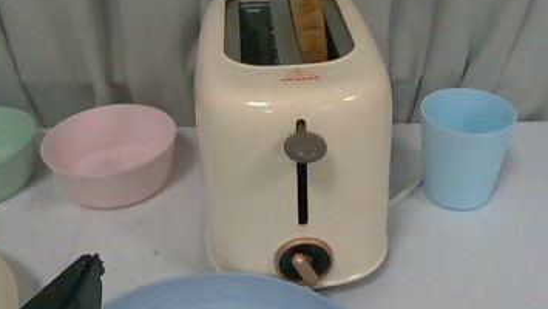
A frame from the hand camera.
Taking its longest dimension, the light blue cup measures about 103 mm.
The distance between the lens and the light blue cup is 486 mm.
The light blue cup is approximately 66 mm in width.
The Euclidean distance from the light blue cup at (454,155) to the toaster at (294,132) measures 181 mm.
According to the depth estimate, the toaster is 362 mm from the camera.
